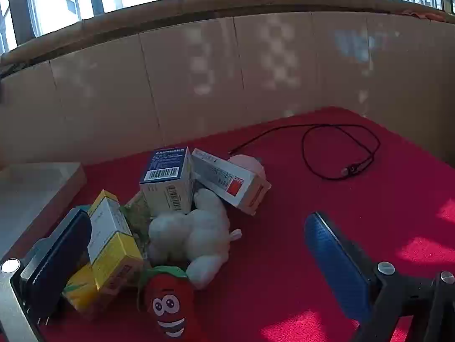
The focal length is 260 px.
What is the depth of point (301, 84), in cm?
57.5
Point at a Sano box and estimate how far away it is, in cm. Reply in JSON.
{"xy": [234, 184], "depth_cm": 29.5}
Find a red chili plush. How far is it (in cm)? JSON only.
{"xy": [169, 290], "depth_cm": 19.9}
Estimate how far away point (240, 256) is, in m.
0.273
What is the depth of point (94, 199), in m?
0.426
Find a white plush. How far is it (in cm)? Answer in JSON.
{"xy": [199, 236], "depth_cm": 26.0}
